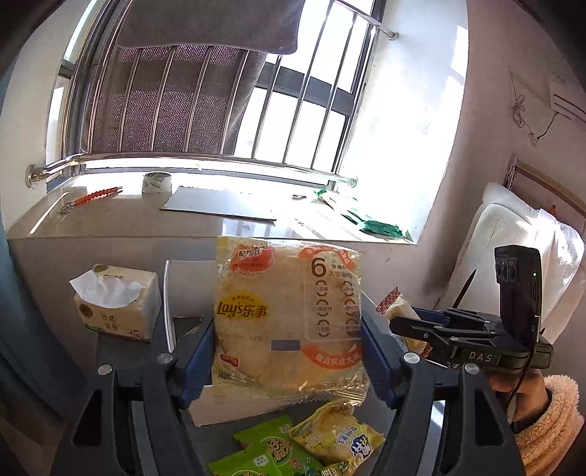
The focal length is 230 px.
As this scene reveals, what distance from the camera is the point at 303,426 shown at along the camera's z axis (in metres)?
0.22

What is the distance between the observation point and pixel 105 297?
0.794 feet

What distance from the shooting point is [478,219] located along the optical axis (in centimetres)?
57.0

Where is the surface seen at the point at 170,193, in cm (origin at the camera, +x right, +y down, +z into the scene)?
(-33.4, -17.1, 55.6)

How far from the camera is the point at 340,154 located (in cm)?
97.5

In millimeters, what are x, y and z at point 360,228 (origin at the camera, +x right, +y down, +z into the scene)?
(216, -76, 656)

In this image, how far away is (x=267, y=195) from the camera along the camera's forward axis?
0.74 metres

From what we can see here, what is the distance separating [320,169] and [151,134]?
711 mm

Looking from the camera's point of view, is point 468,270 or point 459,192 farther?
point 459,192

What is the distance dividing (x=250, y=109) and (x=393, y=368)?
2.821 feet

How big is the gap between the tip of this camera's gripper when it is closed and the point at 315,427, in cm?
20.5

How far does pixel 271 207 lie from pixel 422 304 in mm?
955

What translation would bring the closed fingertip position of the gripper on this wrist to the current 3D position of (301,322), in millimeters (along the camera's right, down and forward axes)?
(6, -4, -34)

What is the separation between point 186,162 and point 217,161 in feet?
0.41

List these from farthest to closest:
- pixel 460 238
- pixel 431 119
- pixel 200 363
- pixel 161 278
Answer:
pixel 460 238
pixel 431 119
pixel 161 278
pixel 200 363

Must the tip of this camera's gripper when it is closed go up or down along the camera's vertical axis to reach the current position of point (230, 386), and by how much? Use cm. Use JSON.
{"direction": "down", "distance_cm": 2.9}

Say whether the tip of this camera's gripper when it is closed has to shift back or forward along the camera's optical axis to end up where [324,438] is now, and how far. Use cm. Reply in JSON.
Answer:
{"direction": "forward", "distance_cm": 7.0}

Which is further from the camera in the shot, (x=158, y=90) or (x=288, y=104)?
(x=288, y=104)

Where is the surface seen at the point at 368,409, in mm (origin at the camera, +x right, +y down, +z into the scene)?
(127, 246, 278)

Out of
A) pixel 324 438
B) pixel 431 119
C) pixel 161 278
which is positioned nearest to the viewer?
pixel 324 438

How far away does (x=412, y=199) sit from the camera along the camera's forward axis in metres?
0.72

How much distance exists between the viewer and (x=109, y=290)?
0.26 m

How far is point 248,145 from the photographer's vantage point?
0.76 meters

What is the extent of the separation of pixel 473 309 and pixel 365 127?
2.955 feet

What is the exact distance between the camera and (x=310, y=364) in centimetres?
9.0

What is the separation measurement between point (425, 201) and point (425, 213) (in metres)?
0.04
